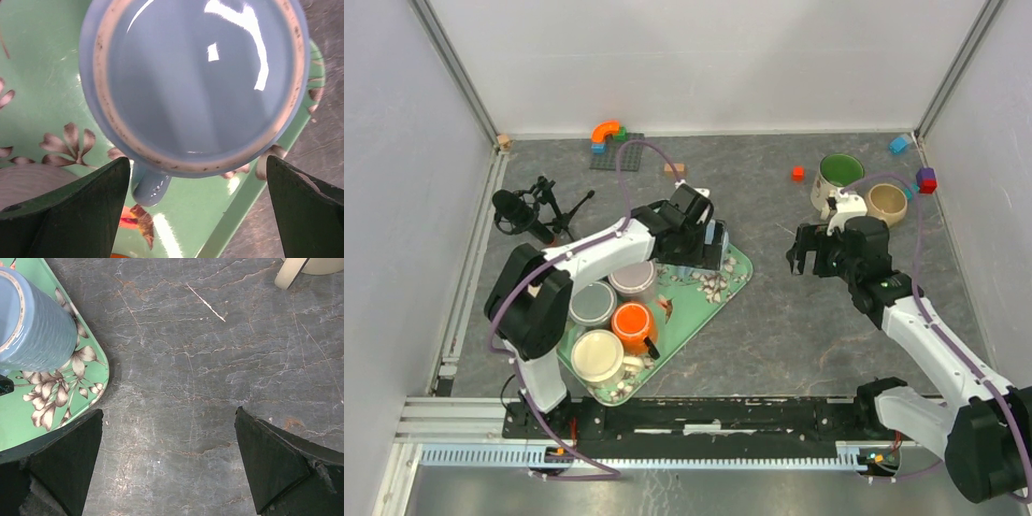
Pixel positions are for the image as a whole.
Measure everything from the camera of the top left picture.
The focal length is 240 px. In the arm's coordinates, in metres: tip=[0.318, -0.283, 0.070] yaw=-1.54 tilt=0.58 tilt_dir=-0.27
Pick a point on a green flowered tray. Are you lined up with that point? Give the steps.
Green flowered tray: at (35, 77)
Spot straight below the gripper: (184, 133)
Error right in the image ≈ -0.104 m
Error up in the image ≈ 0.050 m
Image right, in the arm's axes = (cos(yaw), sin(yaw)) = (cos(-1.54), sin(-1.54)) = (0.031, -1.000)
Image up, in the arm's axes = (-sin(yaw), cos(yaw)) = (1.000, 0.031)
Move = error right × image right + error up × image up = -0.104 × (0.031, -1.000) + 0.050 × (1.000, 0.031) = (0.047, 0.106) m
New position = tip + move = (0.318, -0.283) + (0.047, 0.106) = (0.365, -0.177) m
Length of the move = √(0.047² + 0.106²) = 0.116 m
Lined up (within 0.02 m)? 0.116 ≥ 0.02, so no
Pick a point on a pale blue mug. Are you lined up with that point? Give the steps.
Pale blue mug: at (194, 82)
Spot straight below the gripper: (184, 133)
Error right in the image ≈ -0.007 m (measured parallel to the ground, though from here the point appears right of the landing spot)
Error up in the image ≈ 0.053 m
Image right, in the arm's axes = (cos(yaw), sin(yaw)) = (cos(-1.54), sin(-1.54)) = (0.031, -1.000)
Image up, in the arm's axes = (-sin(yaw), cos(yaw)) = (1.000, 0.031)
Move = error right × image right + error up × image up = -0.007 × (0.031, -1.000) + 0.053 × (1.000, 0.031) = (0.053, 0.009) m
New position = tip + move = (0.318, -0.283) + (0.053, 0.009) = (0.371, -0.274) m
Length of the move = √(0.053² + 0.009²) = 0.054 m
Lined up (within 0.02 m)? 0.054 ≥ 0.02, so no
